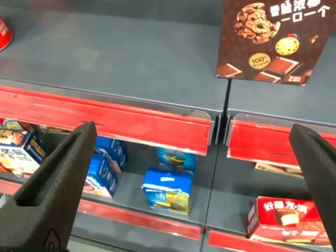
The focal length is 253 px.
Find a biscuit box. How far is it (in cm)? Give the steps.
Position in the image: (279, 38)
Edge pixels: (219, 35), (326, 42)
Apparent size = sqrt((326 - 219)**2 + (42 - 35)**2) = 107 px
Actual size ~ 9.1 cm
Depth = focal length * actual size / apparent size = 253 * 9.1 / 107 = 21.5 cm
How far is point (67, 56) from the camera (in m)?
0.308
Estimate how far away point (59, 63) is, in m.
0.301
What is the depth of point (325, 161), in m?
0.095
